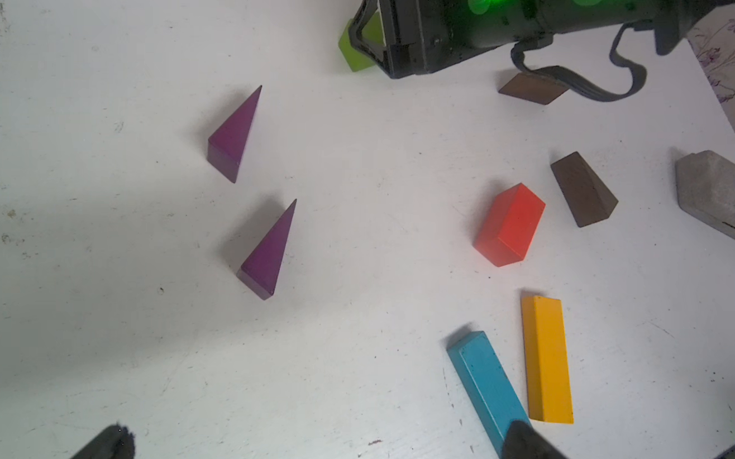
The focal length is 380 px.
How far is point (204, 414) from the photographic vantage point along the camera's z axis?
0.22 m

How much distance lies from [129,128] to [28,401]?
16.6 centimetres

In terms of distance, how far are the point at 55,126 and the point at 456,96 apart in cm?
33.3

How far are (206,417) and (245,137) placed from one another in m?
0.17

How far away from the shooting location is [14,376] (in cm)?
18.2

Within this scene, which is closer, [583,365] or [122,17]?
[122,17]

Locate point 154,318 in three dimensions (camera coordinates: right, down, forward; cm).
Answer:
(-13.3, 5.2, 21.9)

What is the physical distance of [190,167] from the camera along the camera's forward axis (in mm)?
253

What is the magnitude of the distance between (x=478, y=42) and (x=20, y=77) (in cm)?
29.7

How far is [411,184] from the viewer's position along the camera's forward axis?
32.8 centimetres

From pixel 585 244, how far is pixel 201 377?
0.36 meters

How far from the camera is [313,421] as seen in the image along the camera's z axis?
244 millimetres

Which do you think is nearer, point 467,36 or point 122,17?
point 467,36

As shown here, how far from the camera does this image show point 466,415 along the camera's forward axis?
11.51 inches

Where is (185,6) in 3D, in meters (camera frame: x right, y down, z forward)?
(-0.146, -0.168, 0.285)

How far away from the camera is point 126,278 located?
21.8 cm

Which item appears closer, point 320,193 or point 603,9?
point 603,9

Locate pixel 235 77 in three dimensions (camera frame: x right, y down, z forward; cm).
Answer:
(-10.5, -11.3, 28.7)

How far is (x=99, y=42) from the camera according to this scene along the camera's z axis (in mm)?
248

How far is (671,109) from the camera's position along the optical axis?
0.53 metres

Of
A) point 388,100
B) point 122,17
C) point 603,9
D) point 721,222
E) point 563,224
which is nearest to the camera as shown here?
point 603,9

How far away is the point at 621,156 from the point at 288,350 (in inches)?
16.61

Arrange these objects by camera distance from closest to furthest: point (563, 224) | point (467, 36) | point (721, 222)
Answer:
point (467, 36), point (563, 224), point (721, 222)
